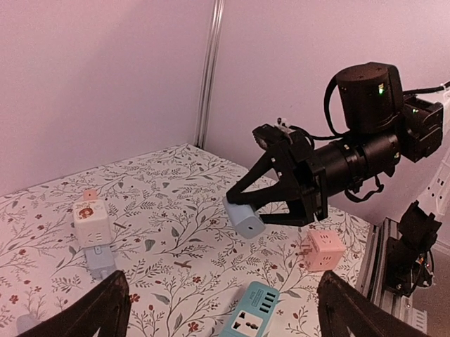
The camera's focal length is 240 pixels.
Prompt: To be placed on the teal power strip, does the pink cube socket have to go down or up in the frame?
(A) up
(B) down
Response: B

Prompt: I need the pink cube socket at the teal power strip. Do I move it left or right in the picture?
(A) left
(B) right
Response: A

